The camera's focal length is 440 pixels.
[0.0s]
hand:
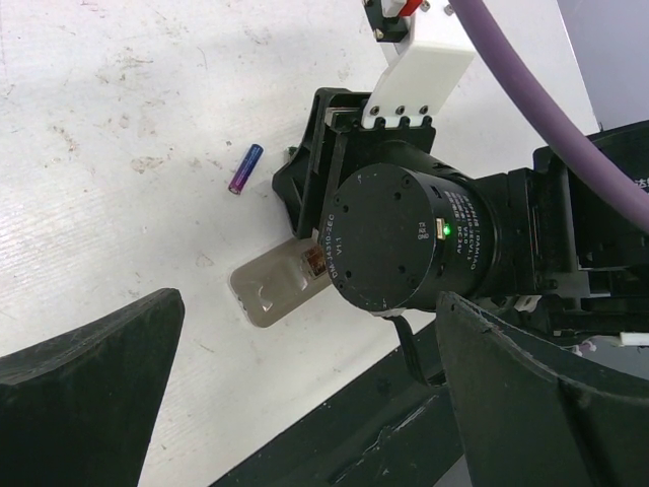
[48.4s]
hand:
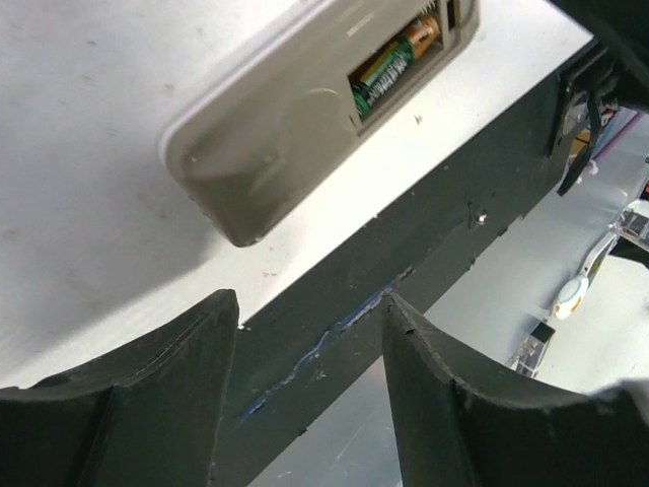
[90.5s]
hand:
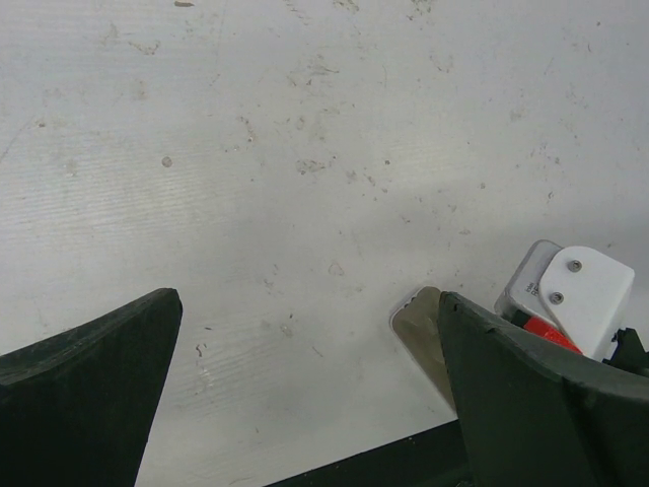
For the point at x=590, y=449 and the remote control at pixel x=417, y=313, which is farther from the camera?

remote control at pixel x=417, y=313

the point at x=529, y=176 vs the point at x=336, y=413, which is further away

point at x=529, y=176

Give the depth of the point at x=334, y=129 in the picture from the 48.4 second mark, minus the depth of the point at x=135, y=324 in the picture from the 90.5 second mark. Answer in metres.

0.030

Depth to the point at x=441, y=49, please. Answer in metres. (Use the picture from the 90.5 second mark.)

0.372

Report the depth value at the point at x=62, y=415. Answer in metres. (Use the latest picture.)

0.082

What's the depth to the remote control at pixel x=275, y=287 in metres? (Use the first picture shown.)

0.330

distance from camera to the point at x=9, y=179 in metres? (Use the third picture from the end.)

0.268

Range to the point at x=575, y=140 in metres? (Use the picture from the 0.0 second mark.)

0.121

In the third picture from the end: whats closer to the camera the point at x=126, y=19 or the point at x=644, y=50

point at x=126, y=19

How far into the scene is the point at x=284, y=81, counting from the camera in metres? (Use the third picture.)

0.326

